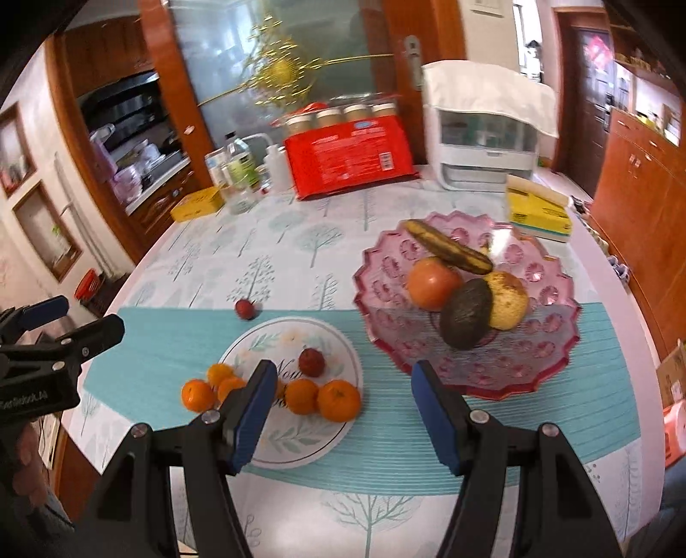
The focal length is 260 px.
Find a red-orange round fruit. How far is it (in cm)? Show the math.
Pixel: (434, 283)
Edge pixels: (413, 304), (445, 264)
Size in pixels = √((445 − 413)² + (304 − 264)²) = 51 px
True size ≈ 6.0 cm
Depth = focal length × true size ÷ size in pixels = 260 × 6.0 ÷ 51 = 30.6 cm
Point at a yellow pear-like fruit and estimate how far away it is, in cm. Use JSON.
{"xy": [510, 301], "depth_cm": 24.5}
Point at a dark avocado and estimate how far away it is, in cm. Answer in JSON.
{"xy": [466, 314], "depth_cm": 24.5}
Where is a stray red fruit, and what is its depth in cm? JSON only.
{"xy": [245, 308], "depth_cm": 35.8}
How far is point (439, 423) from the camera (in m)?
0.08
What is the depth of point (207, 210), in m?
0.66
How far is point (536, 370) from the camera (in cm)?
19.3
